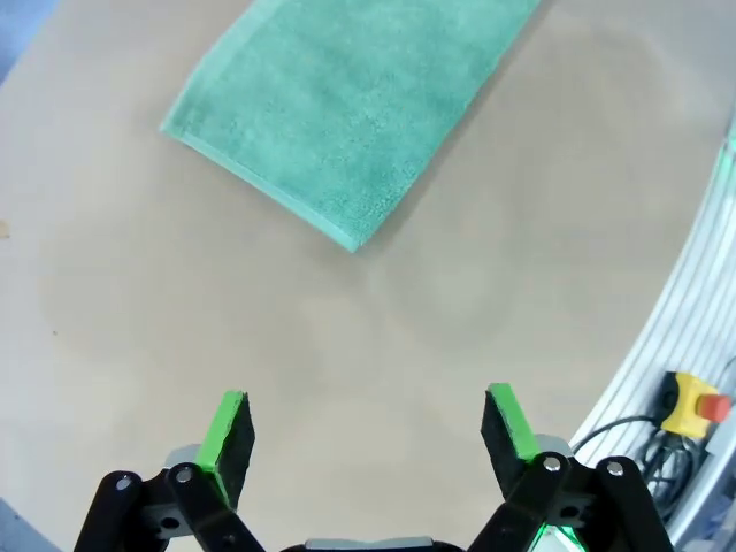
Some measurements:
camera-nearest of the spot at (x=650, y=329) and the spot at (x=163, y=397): The spot at (x=163, y=397).
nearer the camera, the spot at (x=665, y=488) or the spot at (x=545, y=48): The spot at (x=545, y=48).
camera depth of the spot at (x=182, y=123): 263 mm.
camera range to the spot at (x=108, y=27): 250 mm.
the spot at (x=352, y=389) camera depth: 289 mm.
